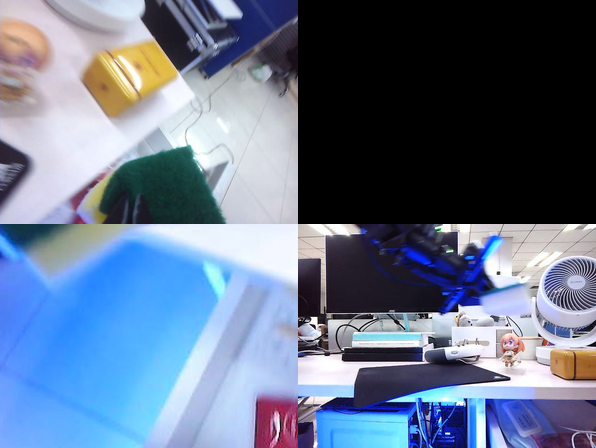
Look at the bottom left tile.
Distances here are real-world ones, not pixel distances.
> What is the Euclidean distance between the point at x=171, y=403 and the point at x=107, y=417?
733 mm
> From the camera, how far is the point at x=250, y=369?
498 mm
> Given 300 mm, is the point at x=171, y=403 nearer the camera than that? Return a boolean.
false
